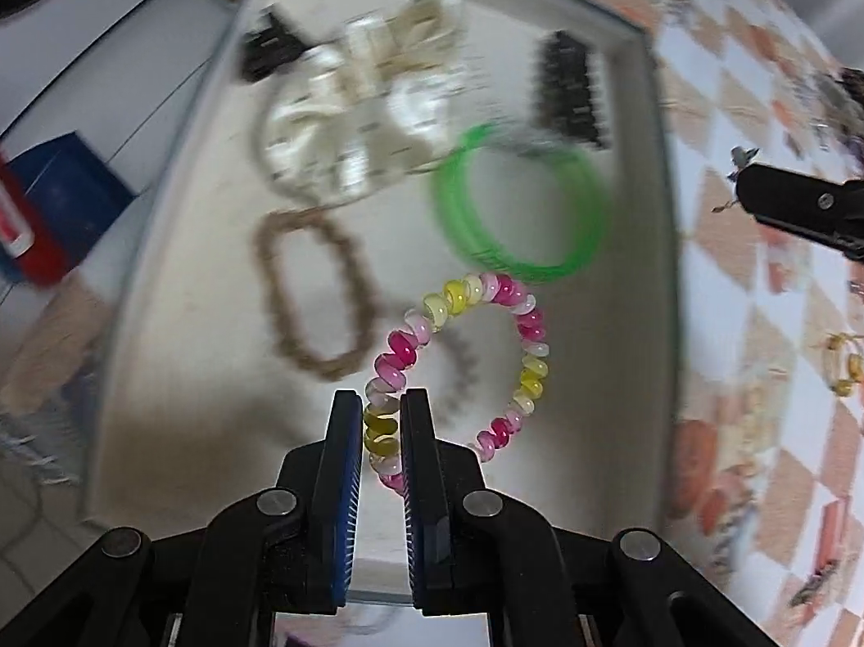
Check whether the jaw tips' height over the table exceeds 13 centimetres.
no
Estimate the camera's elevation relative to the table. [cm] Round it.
19
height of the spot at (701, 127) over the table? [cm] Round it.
0
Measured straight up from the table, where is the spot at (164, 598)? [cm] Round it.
11
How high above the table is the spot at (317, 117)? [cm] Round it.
3
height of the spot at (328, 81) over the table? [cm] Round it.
3
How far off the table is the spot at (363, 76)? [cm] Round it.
3
